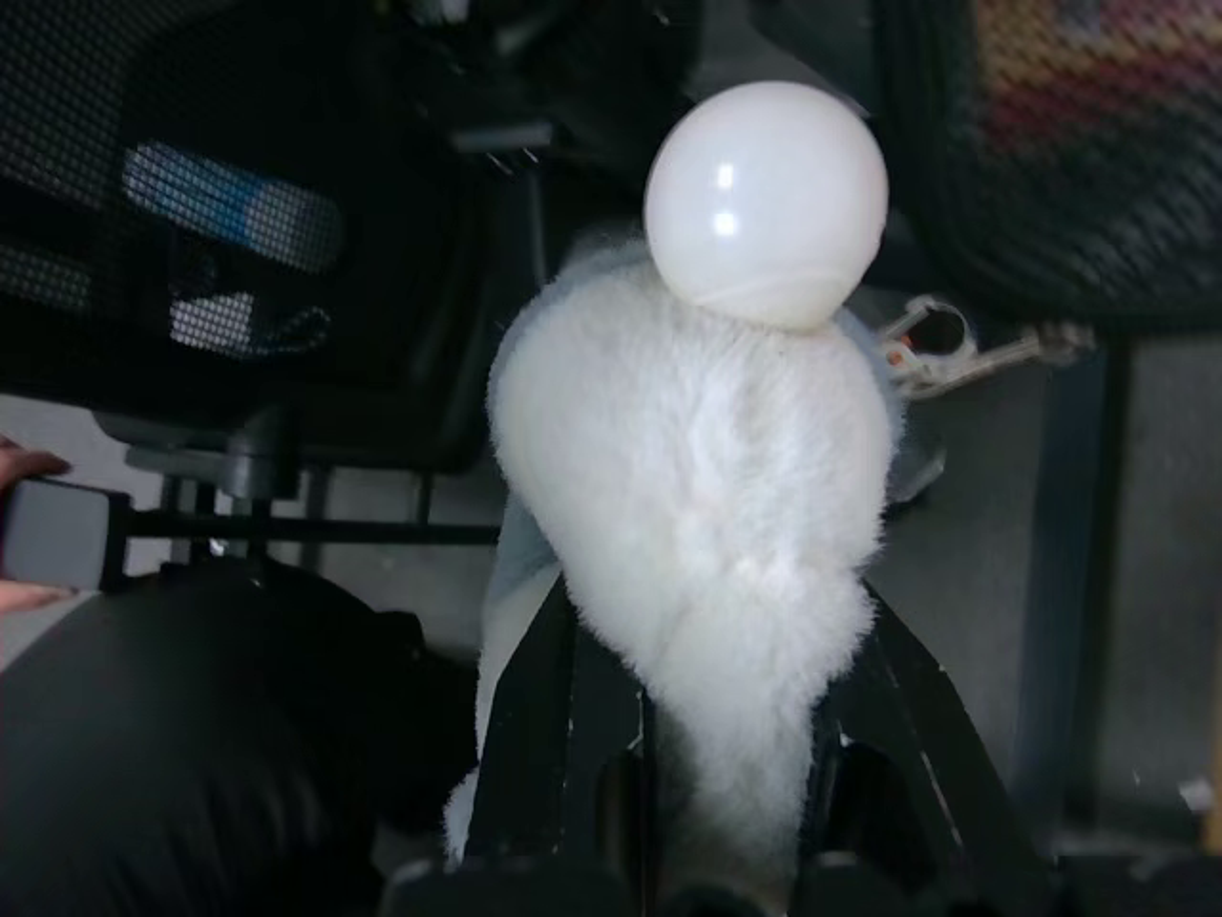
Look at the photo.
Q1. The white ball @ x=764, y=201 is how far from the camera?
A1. ~6.5 centimetres

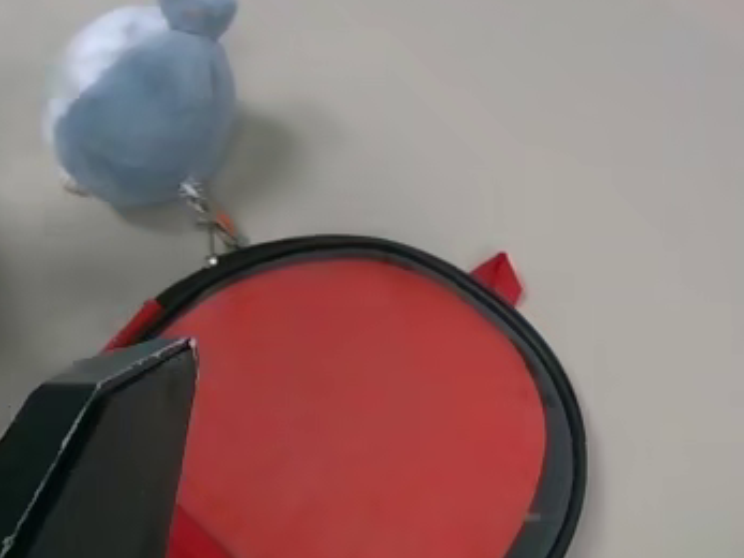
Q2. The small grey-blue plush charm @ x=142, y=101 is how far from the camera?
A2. ~30.2 centimetres

